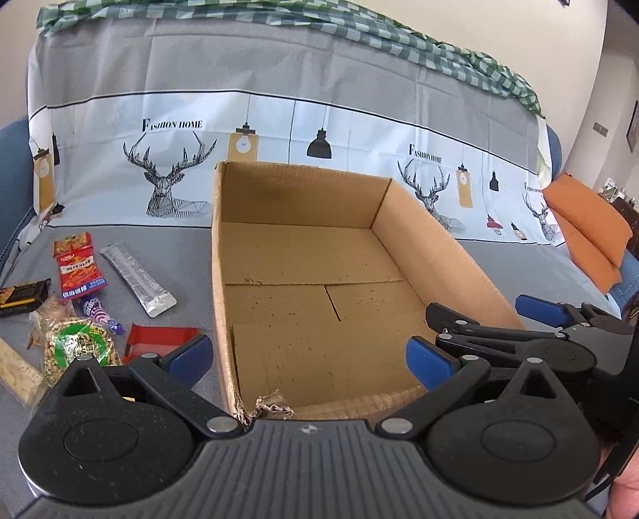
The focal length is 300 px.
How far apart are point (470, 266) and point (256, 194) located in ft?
1.013

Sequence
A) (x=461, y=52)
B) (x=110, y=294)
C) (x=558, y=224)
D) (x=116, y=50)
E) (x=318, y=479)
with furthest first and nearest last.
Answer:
(x=558, y=224), (x=461, y=52), (x=116, y=50), (x=110, y=294), (x=318, y=479)

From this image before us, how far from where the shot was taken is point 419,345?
12.4 centimetres

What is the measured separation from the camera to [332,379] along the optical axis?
11.50 inches

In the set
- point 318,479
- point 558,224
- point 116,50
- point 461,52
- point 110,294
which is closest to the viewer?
point 318,479

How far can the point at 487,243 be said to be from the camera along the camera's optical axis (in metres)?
0.693

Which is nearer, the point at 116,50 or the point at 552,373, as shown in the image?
the point at 552,373

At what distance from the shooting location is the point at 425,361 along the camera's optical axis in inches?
4.60

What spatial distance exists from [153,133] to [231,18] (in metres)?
0.285

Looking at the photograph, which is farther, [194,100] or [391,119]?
[391,119]

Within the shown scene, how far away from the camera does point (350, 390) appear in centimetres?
28.6

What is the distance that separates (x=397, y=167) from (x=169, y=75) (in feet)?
1.842

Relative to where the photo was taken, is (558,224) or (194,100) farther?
(558,224)

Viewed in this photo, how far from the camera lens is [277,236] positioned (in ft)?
1.477

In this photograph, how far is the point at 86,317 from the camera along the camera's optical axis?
26.4 cm

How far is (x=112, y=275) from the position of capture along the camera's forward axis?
0.344 meters

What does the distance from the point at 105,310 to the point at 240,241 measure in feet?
0.697

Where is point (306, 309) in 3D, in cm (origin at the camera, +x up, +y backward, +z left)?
(-5.1, -35.7, 0.5)

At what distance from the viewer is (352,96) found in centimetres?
59.4

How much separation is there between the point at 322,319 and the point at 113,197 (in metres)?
0.450

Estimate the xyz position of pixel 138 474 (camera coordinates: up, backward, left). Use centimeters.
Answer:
(-3.9, -3.9, 3.3)

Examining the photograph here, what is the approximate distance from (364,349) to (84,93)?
2.200 feet

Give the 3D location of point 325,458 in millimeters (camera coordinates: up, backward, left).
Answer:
(-38, -51, -3)
